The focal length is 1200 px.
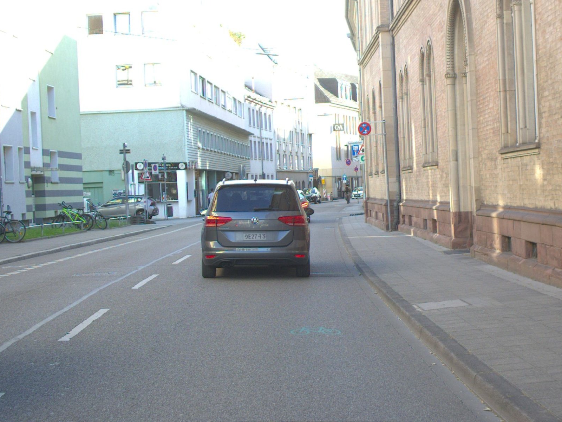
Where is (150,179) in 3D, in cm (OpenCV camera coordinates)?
(-764, -182, 7040)

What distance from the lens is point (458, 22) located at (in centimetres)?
2335

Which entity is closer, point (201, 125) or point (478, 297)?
point (478, 297)

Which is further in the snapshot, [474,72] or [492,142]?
[474,72]

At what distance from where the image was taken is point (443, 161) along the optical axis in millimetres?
27577

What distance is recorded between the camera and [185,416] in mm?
8044

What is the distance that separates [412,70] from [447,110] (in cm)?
764

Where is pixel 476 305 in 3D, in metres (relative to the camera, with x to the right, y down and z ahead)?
(2.21, 1.06, 13.57)

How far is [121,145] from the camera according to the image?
231 feet

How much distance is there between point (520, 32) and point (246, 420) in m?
11.6

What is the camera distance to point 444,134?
27.6m

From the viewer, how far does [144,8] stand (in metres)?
70.0

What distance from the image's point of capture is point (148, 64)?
230 ft

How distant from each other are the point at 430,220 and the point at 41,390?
2152 cm

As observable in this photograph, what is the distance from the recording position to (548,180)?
15767mm

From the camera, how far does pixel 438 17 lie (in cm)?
2716

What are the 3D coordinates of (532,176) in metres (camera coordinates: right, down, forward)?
(3.54, -0.48, 16.87)

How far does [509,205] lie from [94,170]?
130ft

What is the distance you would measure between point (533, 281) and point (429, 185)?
14.7m

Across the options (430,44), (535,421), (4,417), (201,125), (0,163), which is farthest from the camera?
(201,125)

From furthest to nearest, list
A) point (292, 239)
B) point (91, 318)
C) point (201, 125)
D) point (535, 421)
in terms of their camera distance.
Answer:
point (201, 125) → point (292, 239) → point (91, 318) → point (535, 421)

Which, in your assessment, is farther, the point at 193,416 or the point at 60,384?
the point at 60,384

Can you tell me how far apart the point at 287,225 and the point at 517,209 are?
138 inches
